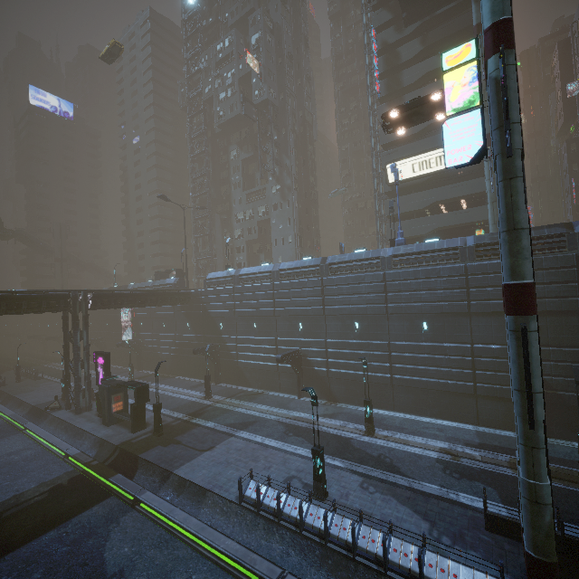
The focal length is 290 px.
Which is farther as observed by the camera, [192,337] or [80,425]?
[192,337]

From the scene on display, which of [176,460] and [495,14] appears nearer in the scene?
[495,14]

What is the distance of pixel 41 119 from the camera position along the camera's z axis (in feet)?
249

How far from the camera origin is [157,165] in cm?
6925

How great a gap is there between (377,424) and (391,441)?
2629 mm

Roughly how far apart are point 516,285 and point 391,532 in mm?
10305

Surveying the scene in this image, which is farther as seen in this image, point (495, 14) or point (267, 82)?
point (267, 82)

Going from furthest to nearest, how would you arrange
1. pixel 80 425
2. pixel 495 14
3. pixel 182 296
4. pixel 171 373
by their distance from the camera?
pixel 171 373, pixel 182 296, pixel 80 425, pixel 495 14

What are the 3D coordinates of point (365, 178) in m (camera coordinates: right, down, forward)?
(17.94, -26.32, 68.75)

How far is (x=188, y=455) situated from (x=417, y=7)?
48.0m

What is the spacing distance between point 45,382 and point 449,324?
173ft

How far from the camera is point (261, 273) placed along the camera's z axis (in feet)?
108

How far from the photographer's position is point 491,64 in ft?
33.2

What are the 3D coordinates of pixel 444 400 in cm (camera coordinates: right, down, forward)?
(1206, 861, 2250)

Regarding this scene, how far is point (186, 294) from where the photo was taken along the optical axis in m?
38.6

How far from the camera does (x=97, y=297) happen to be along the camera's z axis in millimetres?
29750

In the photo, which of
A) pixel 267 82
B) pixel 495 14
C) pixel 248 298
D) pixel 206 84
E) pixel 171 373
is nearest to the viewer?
pixel 495 14

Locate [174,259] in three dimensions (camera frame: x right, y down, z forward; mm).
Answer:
(-28165, -7400, 70688)

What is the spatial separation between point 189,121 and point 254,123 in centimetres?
1532

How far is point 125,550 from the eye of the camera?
13438 millimetres

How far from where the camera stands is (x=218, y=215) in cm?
5584

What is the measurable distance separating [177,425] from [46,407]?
1670cm

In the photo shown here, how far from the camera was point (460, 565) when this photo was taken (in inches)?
388
